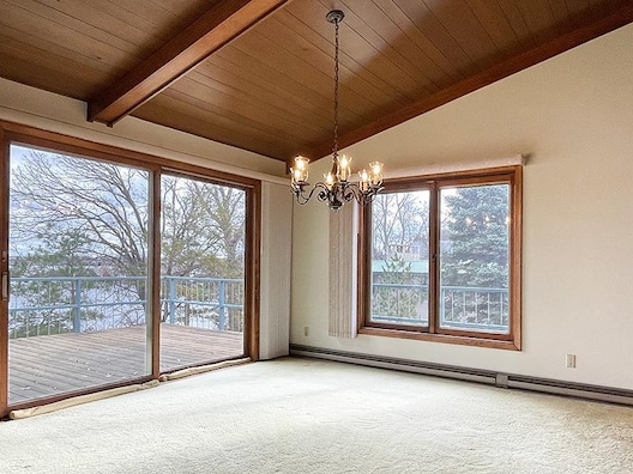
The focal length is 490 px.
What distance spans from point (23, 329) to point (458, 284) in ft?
12.6

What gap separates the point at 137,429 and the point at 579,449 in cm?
286

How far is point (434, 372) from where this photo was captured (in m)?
4.85

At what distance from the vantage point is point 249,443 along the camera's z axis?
3.07 meters

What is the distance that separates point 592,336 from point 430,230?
1.73 meters

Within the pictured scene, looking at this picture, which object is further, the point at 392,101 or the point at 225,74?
the point at 392,101

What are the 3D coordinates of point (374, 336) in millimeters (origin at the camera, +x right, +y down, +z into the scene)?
(630, 1083, 5259)

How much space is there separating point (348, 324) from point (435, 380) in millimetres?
1110

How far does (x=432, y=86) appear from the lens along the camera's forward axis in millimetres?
4756

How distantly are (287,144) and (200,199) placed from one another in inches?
46.8

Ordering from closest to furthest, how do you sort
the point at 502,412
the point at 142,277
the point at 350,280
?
the point at 502,412 < the point at 142,277 < the point at 350,280

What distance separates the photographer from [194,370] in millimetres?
4885

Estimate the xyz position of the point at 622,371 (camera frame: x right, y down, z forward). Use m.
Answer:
(2.50, 1.10, 3.96)

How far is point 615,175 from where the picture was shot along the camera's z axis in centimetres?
403

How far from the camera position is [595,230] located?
4.12 metres

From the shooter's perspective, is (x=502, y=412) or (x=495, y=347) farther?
(x=495, y=347)

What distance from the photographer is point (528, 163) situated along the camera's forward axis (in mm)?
4424

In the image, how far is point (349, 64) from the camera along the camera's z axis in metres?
4.14

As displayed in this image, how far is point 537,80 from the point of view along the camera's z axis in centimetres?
441

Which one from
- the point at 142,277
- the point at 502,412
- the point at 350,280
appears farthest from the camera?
the point at 350,280

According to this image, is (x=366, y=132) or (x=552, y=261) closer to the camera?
(x=552, y=261)

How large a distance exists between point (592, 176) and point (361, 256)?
2380 mm

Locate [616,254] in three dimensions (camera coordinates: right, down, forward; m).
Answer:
(2.49, 0.14, 4.02)
